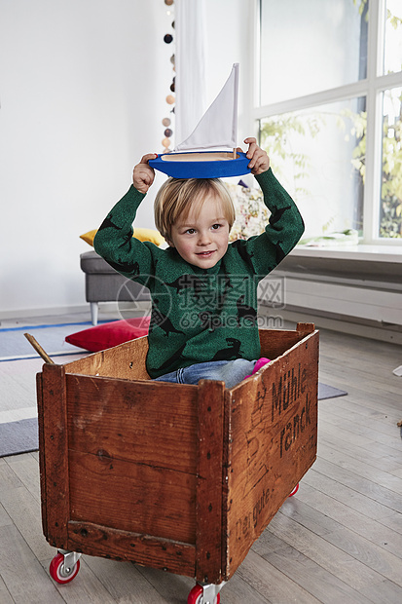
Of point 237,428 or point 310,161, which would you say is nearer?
point 237,428

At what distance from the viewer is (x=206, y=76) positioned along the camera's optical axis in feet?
14.3

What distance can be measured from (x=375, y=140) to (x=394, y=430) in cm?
232

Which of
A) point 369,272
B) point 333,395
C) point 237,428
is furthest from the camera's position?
point 369,272

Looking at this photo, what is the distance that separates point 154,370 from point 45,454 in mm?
370

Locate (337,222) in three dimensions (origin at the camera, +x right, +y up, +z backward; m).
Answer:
(0.94, 0.55, -4.07)

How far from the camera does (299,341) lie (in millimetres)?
1358

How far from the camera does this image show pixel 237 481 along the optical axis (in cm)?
93

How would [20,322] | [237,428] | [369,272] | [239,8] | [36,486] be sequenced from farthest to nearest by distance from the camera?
[239,8] > [20,322] > [369,272] > [36,486] > [237,428]

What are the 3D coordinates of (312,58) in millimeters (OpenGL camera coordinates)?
(794, 1722, -4191)

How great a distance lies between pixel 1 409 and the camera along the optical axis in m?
2.06

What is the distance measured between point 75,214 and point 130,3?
161 centimetres

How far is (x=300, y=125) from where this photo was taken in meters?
4.33

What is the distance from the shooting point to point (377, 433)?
1817 mm

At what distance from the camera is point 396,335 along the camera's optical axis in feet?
10.5

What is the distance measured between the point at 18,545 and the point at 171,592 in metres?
0.35

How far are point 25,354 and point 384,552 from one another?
222 centimetres

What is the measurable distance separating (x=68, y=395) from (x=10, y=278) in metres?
3.41

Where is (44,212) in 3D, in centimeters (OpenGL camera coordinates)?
(-113, 64, -425)

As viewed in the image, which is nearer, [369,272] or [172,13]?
[369,272]

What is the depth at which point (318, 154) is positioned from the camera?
417 cm

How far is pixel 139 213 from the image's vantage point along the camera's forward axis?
4.60m

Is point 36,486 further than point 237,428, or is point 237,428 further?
point 36,486
